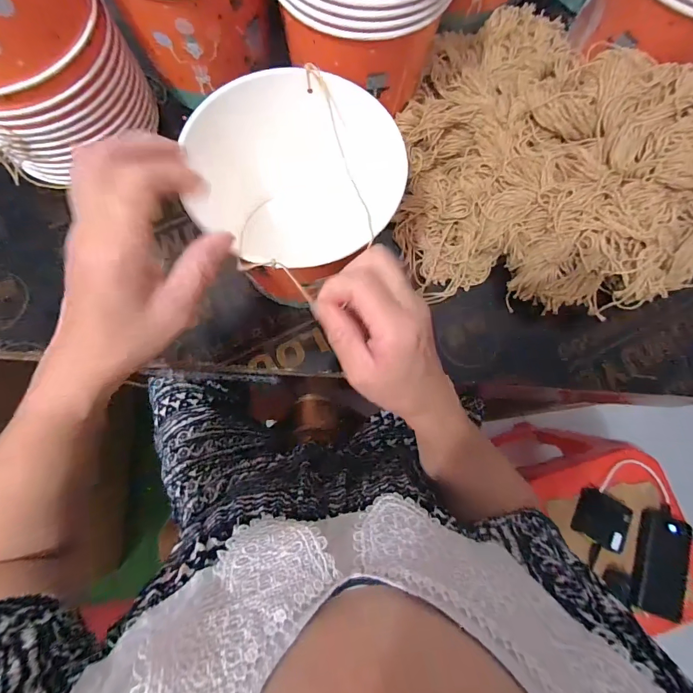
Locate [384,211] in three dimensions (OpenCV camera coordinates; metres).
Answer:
(0.027, -0.095, 0.265)

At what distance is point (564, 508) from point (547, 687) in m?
0.57

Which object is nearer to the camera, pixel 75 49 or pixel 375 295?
pixel 375 295

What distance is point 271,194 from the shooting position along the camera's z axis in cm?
40.2

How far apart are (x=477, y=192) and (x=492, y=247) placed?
0.06 meters

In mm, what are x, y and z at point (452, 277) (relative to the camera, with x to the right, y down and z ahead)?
(110, -72, 393)

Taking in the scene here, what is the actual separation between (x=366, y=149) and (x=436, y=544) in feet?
0.96

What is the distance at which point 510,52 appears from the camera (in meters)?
0.45

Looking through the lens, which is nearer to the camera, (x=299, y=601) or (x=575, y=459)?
(x=299, y=601)

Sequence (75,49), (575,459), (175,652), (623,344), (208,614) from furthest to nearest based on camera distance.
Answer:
(575,459) > (623,344) > (75,49) > (208,614) > (175,652)

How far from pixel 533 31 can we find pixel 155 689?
0.67m

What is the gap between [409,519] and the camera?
0.29 m

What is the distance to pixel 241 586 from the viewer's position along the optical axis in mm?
229

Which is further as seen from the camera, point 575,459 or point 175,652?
point 575,459

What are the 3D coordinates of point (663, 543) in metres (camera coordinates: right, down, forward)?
(0.535, 0.333, 0.653)

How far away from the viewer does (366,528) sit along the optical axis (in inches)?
11.01

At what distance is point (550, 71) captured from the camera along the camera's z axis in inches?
17.13

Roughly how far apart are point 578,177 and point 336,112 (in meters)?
0.23

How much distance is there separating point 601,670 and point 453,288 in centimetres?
30.0

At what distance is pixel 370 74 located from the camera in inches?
13.62

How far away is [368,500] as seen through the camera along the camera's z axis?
31.4cm

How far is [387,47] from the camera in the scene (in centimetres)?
33.1

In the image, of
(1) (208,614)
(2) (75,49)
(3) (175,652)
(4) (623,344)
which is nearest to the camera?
(3) (175,652)
